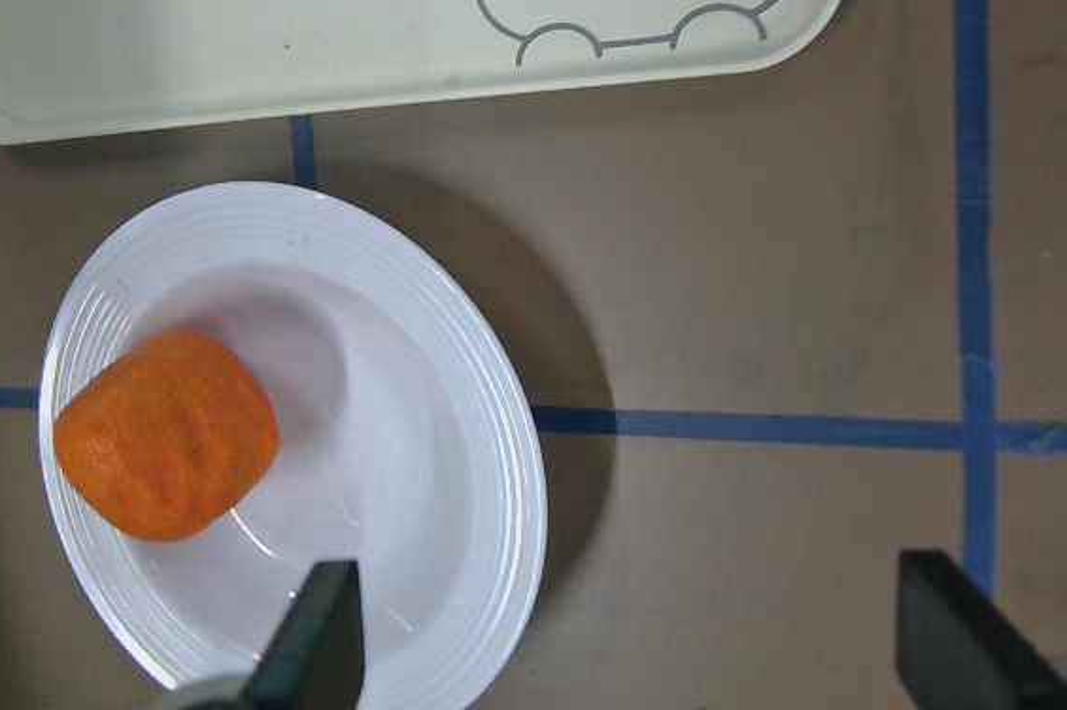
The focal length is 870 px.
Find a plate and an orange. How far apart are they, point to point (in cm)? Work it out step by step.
Plate: at (406, 473), depth ≈ 34.2 cm
Orange: at (170, 435), depth ≈ 30.7 cm
Offset in the image plane ≈ 8.0 cm
Depth offset = 34.2 − 30.7 = 3.5 cm
Distance = √(offset in the image plane² + depth offset²) = √(8.0² + 3.5²) = 8.7 cm
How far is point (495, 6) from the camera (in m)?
0.309
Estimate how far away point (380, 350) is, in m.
0.332
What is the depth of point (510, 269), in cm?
32.3
